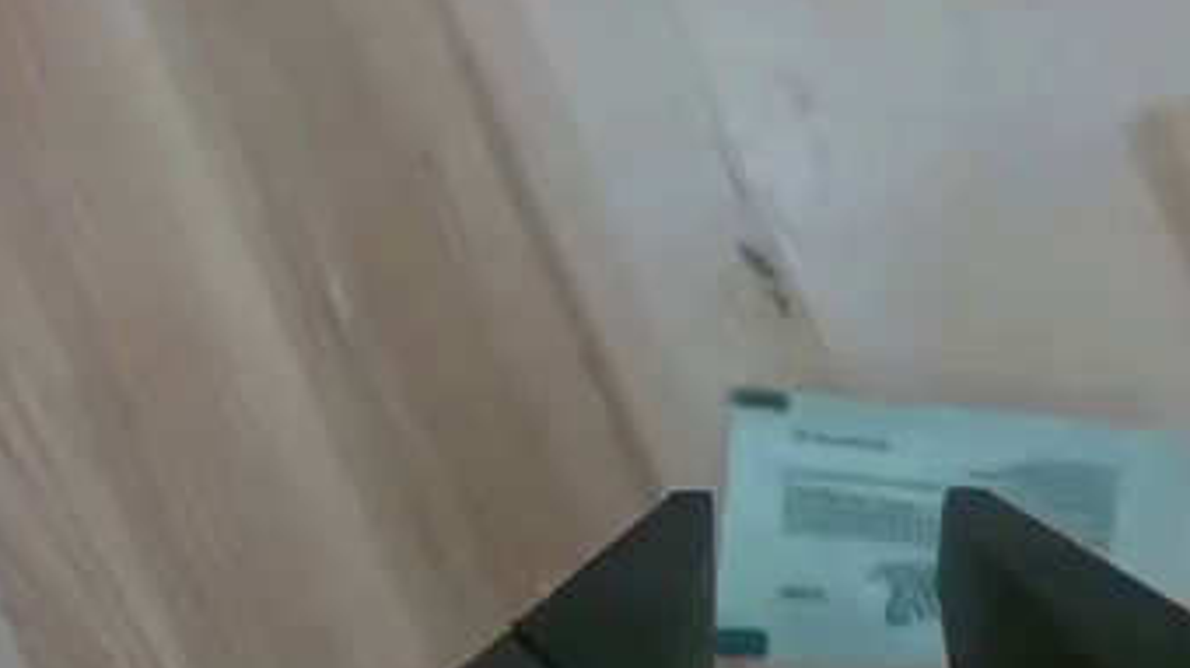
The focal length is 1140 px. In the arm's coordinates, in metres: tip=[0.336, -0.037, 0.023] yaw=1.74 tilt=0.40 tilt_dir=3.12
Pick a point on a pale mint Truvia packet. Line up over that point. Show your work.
Pale mint Truvia packet: pixel (845, 470)
Spot straight below the gripper: (784, 491)
Gap right in the image ≈ 0.008 m
Gap up in the image ≈ 0.004 m
Image right, in the arm's axes = (cos(yaw), sin(yaw)) = (cos(1.74), sin(1.74)) = (-0.168, 0.986)
Image up, in the arm's axes = (-sin(yaw), cos(yaw)) = (-0.986, -0.168)
Move = gap right · image right + gap up · image up = 0.008 · (-0.168, 0.986) + 0.004 · (-0.986, -0.168) = (-0.005, 0.007) m
New position = tip + move = (0.336, -0.037) + (-0.005, 0.007) = (0.331, -0.030) m
Length of the move = √((-0.005)² + 0.007²) = 0.009 m
Lined up before moving (within 0.02 m)? 0.009 < 0.02, so yes
